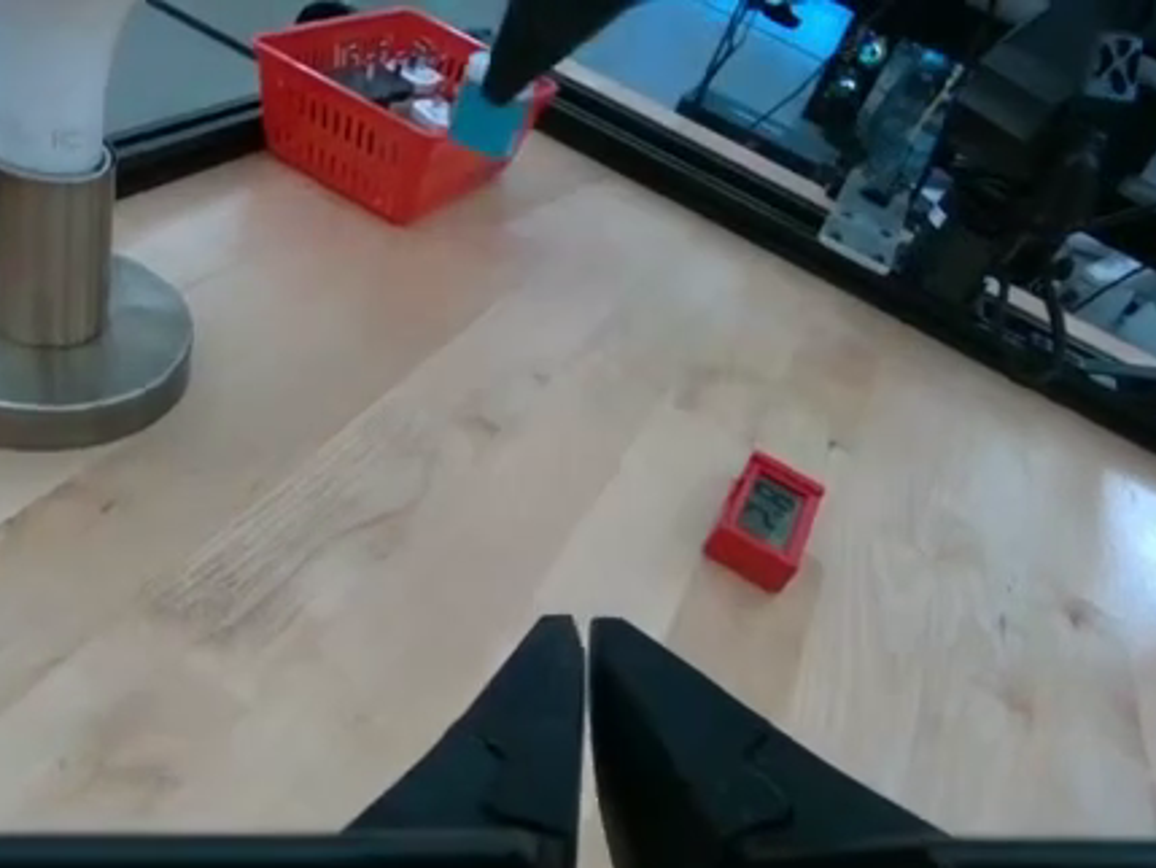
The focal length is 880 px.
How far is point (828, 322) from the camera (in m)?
0.532
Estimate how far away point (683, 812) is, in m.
0.067
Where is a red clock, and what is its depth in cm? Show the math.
Pixel: (755, 543)
Edges: (725, 501), (804, 541)
Size in pixels = sqrt((804 - 725)**2 + (541 - 501)**2) = 89 px
Physical size ~ 3.5 cm
Depth = focal length * physical size / size in pixels = 880 * 3.5 / 89 = 34.6 cm
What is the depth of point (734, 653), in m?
0.309
